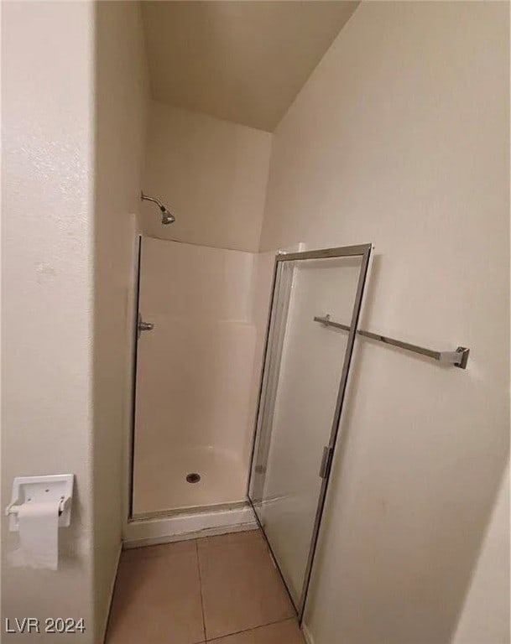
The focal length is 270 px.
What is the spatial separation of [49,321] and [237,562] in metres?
1.49

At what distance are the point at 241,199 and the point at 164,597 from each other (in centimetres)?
231

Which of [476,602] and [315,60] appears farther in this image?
[315,60]

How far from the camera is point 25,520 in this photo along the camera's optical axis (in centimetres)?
73

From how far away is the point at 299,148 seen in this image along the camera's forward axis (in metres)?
1.51

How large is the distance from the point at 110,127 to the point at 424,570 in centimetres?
142

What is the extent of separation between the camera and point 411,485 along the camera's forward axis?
2.25ft

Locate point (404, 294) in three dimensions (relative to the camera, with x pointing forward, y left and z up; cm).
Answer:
(75, -41, 8)

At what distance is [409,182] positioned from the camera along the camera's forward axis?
76 centimetres

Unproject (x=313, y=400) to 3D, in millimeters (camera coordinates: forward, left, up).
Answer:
(1189, -252, -342)

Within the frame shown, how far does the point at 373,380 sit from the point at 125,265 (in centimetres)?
106

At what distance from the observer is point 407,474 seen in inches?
27.6

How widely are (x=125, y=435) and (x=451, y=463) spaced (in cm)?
137

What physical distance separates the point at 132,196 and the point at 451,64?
1211mm

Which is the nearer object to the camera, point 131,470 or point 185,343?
point 131,470

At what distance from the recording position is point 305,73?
1.39m

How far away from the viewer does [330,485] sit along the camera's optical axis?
3.37ft

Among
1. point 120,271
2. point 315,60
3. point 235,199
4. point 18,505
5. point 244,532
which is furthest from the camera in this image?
point 235,199

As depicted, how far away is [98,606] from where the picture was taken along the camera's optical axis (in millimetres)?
964

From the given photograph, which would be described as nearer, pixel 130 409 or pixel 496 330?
pixel 496 330

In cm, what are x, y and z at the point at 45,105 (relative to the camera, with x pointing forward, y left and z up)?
(63, 49, 50)

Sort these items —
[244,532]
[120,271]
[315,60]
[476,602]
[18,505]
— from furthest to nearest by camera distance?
[244,532], [315,60], [120,271], [18,505], [476,602]

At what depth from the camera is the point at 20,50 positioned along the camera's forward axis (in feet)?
2.00
